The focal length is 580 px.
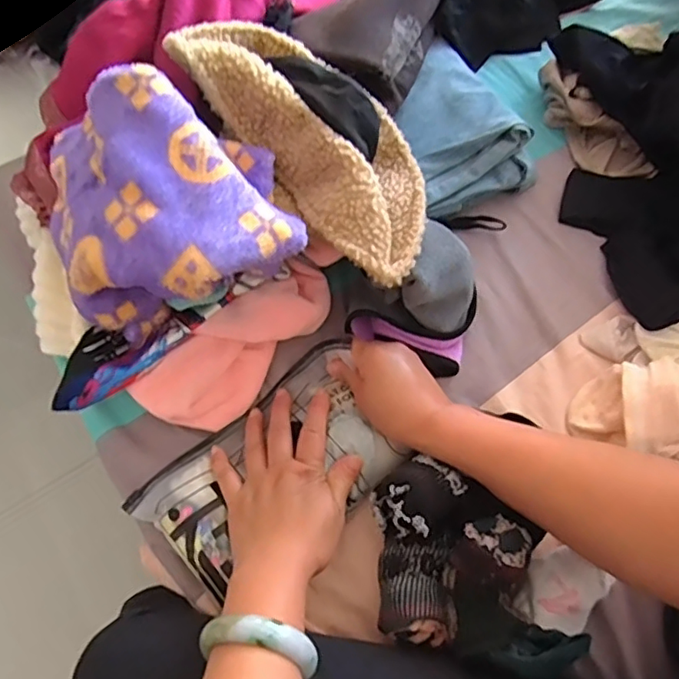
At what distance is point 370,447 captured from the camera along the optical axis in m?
0.489

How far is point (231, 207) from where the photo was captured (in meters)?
0.414

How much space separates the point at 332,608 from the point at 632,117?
0.575m

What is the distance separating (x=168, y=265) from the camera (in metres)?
0.400

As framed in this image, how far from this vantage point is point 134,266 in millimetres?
405

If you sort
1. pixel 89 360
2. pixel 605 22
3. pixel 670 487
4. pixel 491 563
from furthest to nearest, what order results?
1. pixel 605 22
2. pixel 89 360
3. pixel 491 563
4. pixel 670 487

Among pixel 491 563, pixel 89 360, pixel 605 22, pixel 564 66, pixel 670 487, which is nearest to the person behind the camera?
pixel 670 487

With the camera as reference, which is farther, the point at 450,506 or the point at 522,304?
the point at 522,304

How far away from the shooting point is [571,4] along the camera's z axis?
74.6cm

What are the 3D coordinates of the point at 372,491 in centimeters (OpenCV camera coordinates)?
(2.7, 12.4, 47.1)

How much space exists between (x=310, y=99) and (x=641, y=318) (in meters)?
0.359

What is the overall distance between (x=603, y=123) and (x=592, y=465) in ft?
1.385

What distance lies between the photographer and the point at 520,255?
0.594m

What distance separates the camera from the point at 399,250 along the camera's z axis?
0.481m

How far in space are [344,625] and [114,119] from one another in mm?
433

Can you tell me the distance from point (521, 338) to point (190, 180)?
34.0 centimetres

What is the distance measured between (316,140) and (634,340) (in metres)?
0.342

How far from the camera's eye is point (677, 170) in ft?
1.855

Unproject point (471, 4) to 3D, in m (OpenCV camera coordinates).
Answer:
(0.153, -0.388, 0.671)

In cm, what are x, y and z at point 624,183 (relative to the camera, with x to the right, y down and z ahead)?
(29.5, -16.2, 60.1)

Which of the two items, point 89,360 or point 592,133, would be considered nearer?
point 89,360

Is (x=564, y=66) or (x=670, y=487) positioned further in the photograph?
(x=564, y=66)

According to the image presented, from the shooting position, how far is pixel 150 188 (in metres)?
0.410
